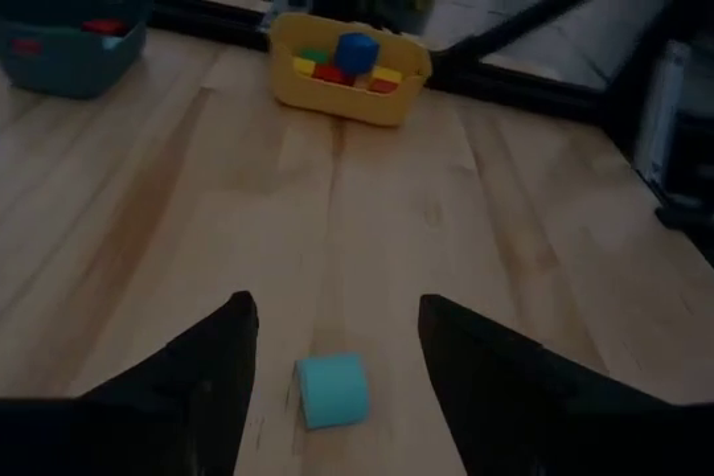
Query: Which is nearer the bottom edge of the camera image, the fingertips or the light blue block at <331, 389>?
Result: The light blue block at <331, 389>.
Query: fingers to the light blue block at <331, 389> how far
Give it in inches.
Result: About 4.2 in.
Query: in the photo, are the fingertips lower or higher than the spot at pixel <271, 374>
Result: Higher.
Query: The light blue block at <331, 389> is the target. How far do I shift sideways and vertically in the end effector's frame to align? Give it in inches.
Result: 0.1 in right / 3.2 in down.
